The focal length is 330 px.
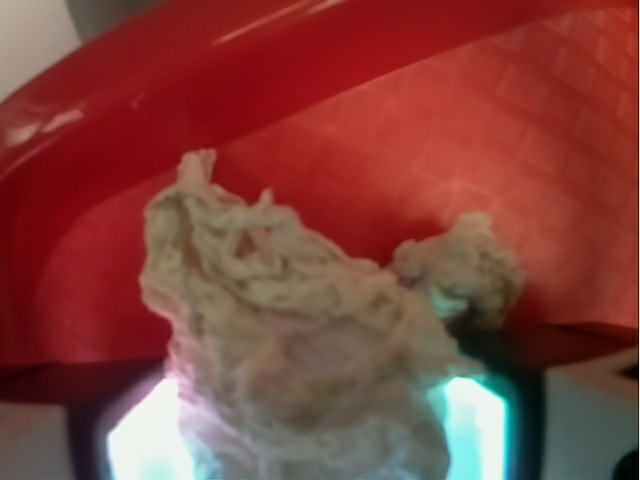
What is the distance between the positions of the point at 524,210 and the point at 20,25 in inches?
4.73

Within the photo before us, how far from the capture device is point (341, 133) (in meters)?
0.068

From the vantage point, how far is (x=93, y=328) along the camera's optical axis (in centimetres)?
7.2

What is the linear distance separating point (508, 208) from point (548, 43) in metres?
0.036

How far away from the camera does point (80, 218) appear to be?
67 millimetres

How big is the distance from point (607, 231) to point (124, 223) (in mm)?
108

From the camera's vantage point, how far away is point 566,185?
2.71 inches

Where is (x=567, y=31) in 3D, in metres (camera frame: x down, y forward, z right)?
(-0.046, 0.063, 0.057)

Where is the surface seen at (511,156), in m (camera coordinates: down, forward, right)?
(-0.019, 0.068, 0.044)

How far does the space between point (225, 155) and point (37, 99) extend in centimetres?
3.4

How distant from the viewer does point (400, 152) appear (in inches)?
2.69

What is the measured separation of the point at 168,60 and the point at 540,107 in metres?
0.073

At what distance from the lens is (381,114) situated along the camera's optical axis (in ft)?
0.220

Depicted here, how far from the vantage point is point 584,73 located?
0.064m

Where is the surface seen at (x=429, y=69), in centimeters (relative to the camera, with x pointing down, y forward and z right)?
(-3.6, 6.5, 2.6)

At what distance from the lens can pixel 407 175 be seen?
0.227 ft

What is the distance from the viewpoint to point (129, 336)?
7.2cm

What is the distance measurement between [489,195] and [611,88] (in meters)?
0.038
